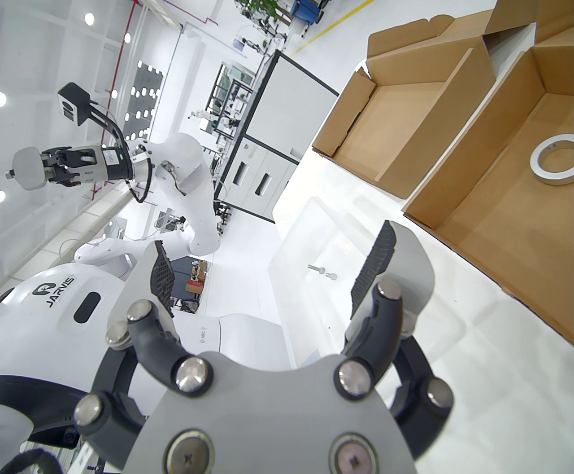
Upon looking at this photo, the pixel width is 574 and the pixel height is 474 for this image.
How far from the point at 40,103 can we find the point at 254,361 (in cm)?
545.8

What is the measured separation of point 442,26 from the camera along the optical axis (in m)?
0.471

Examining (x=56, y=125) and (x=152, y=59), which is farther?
(x=152, y=59)

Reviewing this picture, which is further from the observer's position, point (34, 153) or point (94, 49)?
point (94, 49)

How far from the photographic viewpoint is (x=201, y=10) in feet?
14.598

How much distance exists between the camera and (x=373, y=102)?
510 mm

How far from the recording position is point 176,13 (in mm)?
4542

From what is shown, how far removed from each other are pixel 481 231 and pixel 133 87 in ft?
22.482

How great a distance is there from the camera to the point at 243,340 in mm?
470

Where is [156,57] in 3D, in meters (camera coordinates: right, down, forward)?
(-2.773, -4.088, 4.888)

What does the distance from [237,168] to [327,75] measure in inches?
93.91

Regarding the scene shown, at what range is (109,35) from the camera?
4.061 m

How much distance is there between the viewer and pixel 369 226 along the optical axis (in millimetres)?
397

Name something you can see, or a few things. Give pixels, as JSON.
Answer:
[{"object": "bolt", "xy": [8, 175]}]

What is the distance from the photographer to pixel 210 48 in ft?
15.983

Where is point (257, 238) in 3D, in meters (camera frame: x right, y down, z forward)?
(-0.263, 0.117, 3.146)

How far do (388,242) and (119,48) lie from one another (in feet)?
22.490

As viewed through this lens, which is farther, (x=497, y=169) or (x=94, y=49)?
(x=94, y=49)
